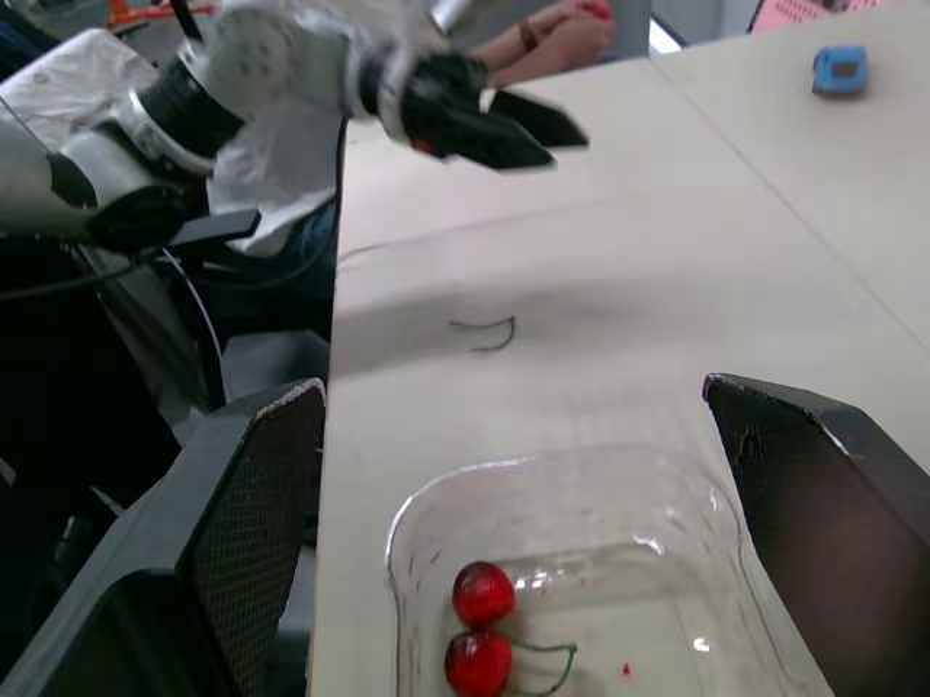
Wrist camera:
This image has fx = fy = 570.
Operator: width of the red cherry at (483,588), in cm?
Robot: about 2.9 centimetres
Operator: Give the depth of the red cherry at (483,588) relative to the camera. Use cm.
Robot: about 27.5 centimetres
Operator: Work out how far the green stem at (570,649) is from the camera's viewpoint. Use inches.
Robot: about 10.8 inches
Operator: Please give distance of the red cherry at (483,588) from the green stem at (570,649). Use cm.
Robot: about 5.2 centimetres
